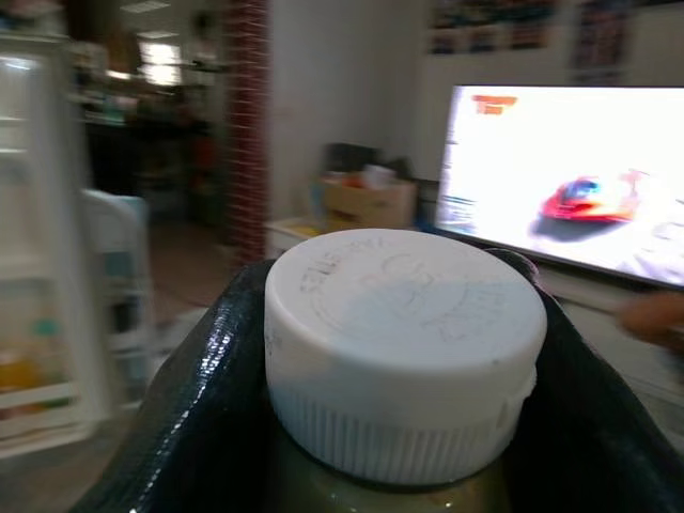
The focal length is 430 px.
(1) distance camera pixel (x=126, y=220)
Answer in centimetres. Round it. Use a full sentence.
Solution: From the lens, pixel (x=126, y=220) is about 92 centimetres away.
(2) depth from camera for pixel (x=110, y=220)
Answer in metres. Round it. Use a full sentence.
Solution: Pixel (x=110, y=220) lies at roughly 0.91 metres from the camera.
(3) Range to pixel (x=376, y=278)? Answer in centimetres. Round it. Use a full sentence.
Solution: The distance between the lens and pixel (x=376, y=278) is 6 centimetres.
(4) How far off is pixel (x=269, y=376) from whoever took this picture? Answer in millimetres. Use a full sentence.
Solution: The depth of pixel (x=269, y=376) is 62 millimetres.
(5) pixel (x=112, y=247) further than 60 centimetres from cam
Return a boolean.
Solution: true
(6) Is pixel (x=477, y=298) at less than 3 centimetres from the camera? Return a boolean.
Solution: false
